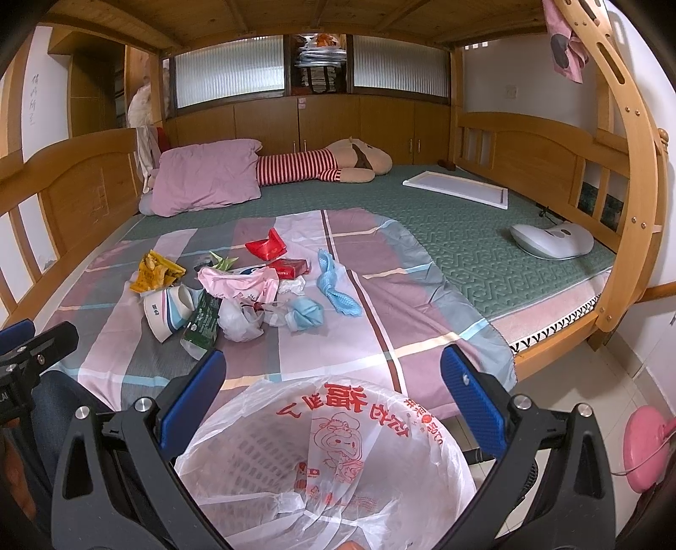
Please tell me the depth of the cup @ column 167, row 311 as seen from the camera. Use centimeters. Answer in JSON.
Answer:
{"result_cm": 36.3}
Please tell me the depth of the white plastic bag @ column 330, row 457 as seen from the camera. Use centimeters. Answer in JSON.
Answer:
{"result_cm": 29.8}
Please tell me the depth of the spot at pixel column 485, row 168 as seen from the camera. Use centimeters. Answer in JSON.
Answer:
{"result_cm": 130.9}
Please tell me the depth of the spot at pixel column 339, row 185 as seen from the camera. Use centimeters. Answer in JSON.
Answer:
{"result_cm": 112.7}
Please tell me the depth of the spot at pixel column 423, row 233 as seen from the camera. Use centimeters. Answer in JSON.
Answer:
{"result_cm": 68.3}
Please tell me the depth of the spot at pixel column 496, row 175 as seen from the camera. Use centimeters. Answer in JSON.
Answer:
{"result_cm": 122.9}
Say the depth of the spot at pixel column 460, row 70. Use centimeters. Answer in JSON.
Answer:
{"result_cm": 122.3}
